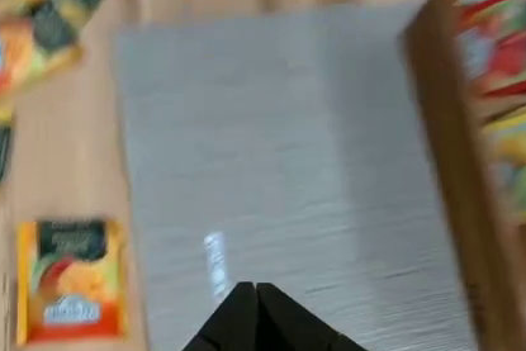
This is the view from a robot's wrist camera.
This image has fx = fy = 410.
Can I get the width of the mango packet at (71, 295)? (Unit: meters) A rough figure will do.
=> roughly 0.07 m
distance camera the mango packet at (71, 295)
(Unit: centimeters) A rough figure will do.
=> roughly 25 cm
